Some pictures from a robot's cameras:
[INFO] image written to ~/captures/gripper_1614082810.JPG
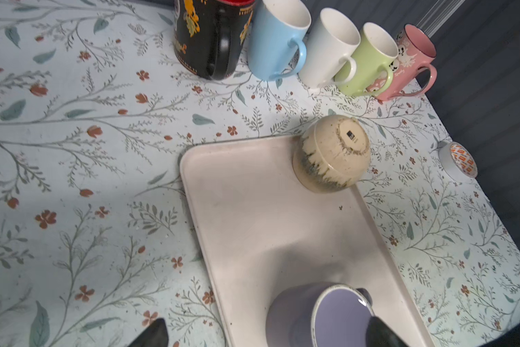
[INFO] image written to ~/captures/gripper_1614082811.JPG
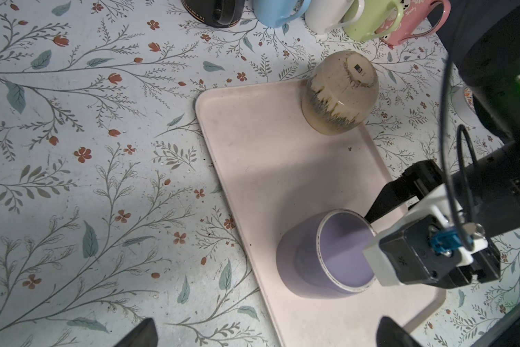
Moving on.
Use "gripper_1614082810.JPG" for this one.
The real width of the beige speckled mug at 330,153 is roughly 11.0 cm.
